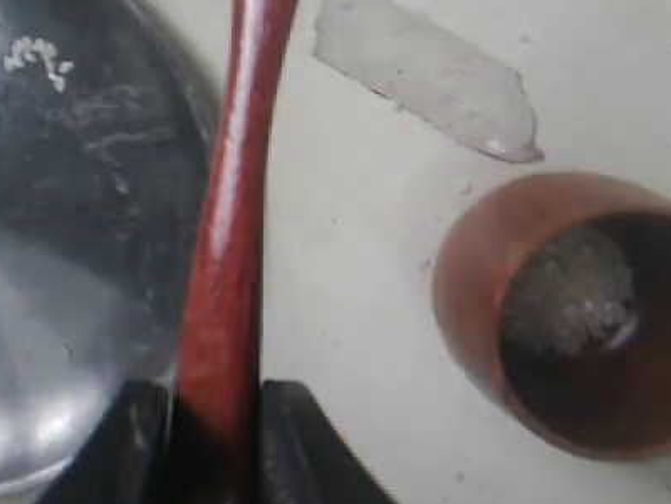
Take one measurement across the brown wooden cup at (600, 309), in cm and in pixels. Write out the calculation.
Real size ≈ 6.4 cm
Endpoints: (531, 428), (665, 200)
Apparent size = √((665 − 531)² + (428 − 200)²) = 264 px
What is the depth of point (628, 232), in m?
0.238
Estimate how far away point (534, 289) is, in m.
0.256
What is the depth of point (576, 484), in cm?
28.4
